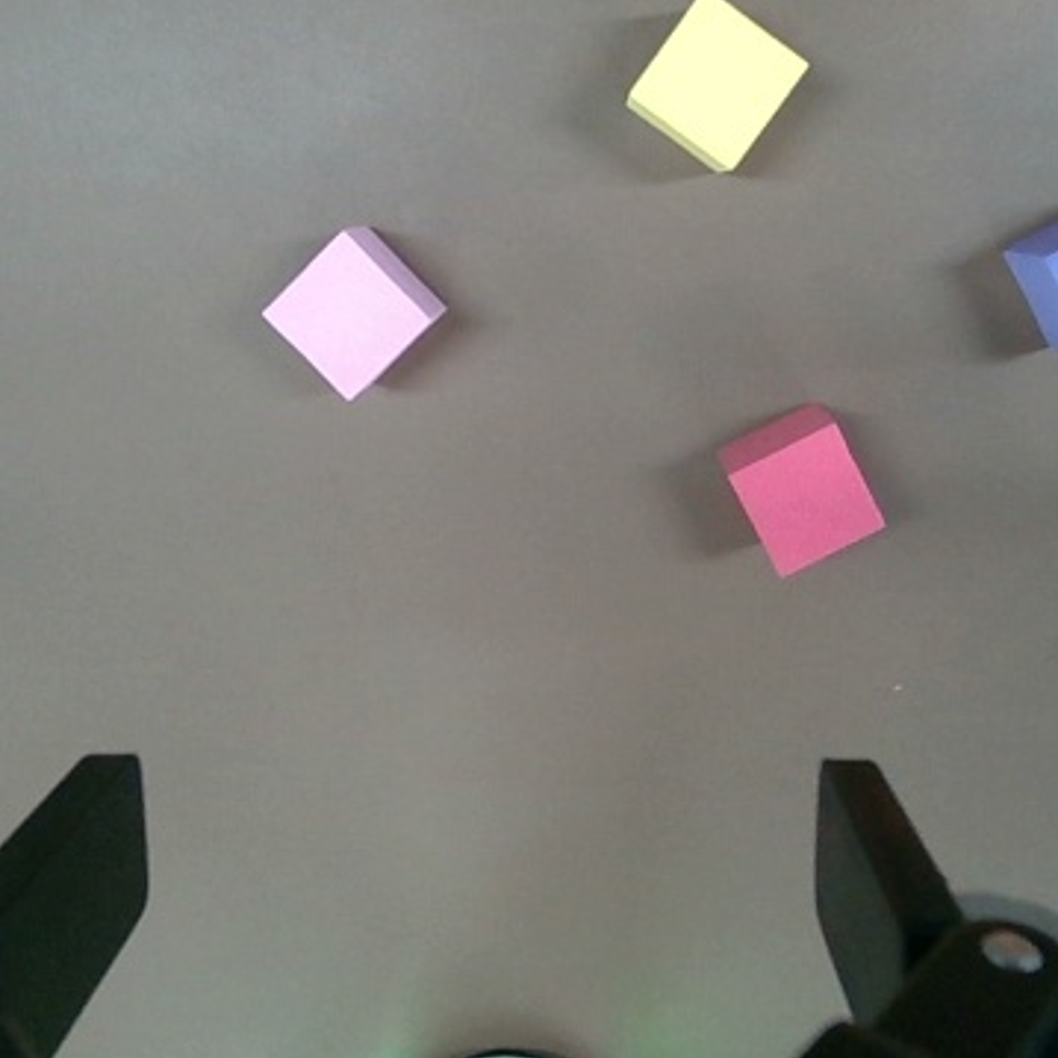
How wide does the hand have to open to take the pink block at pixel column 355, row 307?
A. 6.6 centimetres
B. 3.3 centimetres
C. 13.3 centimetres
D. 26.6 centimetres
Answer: A
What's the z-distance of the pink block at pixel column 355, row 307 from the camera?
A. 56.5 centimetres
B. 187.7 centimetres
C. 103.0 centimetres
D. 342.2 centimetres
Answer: A
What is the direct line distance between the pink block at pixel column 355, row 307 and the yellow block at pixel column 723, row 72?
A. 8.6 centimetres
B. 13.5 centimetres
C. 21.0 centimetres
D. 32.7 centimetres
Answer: C
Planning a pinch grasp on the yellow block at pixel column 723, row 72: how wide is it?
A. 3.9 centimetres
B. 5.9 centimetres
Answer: B
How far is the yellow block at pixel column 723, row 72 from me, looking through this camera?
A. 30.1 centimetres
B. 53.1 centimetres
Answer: B
